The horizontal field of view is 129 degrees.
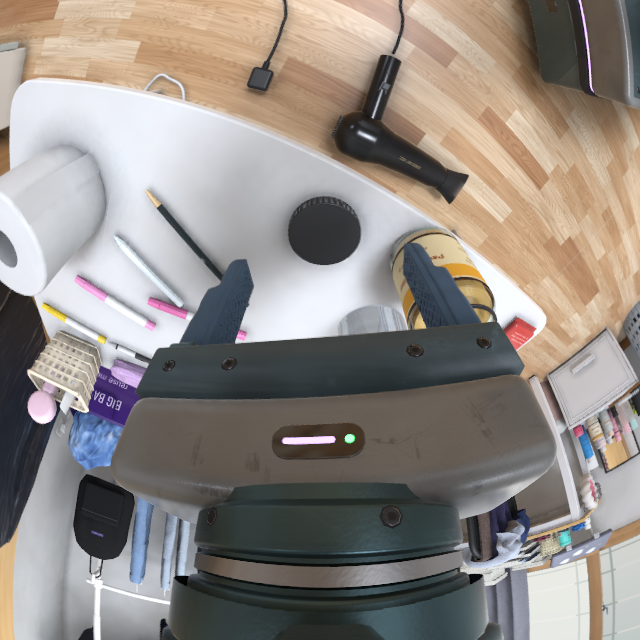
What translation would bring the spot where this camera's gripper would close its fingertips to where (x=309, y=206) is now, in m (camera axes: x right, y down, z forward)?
(-0.012, -0.063, 0.064)

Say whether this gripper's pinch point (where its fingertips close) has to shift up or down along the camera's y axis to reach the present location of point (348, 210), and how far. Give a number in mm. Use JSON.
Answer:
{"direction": "up", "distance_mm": 61}

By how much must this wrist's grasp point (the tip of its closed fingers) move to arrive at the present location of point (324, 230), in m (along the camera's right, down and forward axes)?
(0.001, -0.047, 0.081)

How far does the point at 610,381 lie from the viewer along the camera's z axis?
767 millimetres

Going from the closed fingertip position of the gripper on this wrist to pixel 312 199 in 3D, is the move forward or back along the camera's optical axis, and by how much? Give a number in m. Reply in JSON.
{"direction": "forward", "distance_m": 0.070}

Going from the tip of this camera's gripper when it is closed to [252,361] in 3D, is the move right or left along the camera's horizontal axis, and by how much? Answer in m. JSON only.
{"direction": "left", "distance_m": 0.022}

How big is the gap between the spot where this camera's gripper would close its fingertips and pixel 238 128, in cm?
14.1

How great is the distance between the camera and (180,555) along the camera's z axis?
885 mm

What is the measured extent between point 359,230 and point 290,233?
0.202ft

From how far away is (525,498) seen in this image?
118.5cm

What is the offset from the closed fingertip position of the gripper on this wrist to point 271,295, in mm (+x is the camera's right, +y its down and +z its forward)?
(-58, 4, 156)

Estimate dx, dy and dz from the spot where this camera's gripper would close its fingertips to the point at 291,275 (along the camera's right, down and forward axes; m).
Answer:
(-0.034, -0.015, 0.136)

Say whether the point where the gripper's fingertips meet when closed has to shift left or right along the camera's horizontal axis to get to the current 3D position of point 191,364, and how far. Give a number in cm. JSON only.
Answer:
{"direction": "left", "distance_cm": 4.1}

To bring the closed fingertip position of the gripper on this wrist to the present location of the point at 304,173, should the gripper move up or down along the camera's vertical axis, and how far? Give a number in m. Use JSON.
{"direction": "up", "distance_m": 0.091}

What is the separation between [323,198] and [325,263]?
0.211 feet

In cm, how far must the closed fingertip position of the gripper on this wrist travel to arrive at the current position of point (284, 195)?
11.0

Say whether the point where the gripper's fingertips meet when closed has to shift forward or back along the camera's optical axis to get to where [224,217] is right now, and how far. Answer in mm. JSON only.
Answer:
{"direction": "forward", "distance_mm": 83}

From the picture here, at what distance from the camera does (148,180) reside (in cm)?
20.7

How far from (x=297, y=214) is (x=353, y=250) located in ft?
0.206

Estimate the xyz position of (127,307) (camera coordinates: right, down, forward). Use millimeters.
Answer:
(-257, -17, 318)
